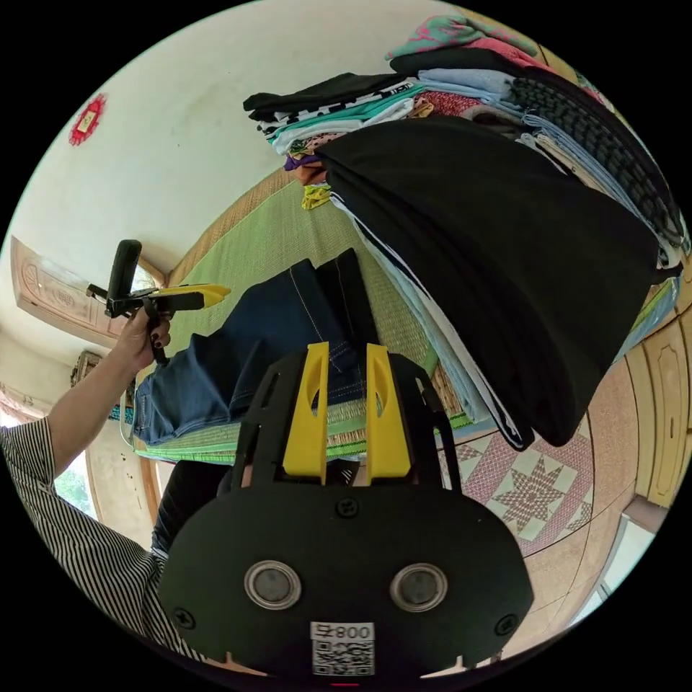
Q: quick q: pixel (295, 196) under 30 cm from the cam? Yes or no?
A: no
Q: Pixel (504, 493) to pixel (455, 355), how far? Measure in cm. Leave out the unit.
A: 103.8
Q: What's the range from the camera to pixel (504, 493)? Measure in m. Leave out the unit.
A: 0.681
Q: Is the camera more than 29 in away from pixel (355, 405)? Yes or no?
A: no
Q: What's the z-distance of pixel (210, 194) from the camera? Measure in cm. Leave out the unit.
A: 77.7
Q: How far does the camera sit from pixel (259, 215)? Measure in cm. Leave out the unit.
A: 67.3
